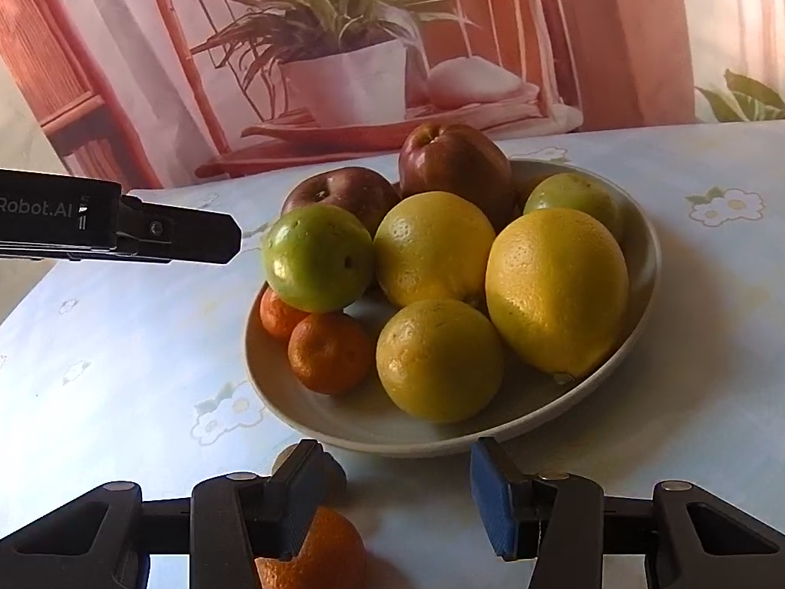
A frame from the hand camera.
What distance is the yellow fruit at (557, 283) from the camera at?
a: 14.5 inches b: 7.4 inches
b
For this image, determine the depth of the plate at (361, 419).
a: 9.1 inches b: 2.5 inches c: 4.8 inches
a
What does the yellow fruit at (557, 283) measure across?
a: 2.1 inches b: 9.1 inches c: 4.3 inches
a
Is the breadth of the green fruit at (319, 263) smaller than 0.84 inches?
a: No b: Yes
a
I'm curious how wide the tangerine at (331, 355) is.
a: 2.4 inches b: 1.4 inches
b
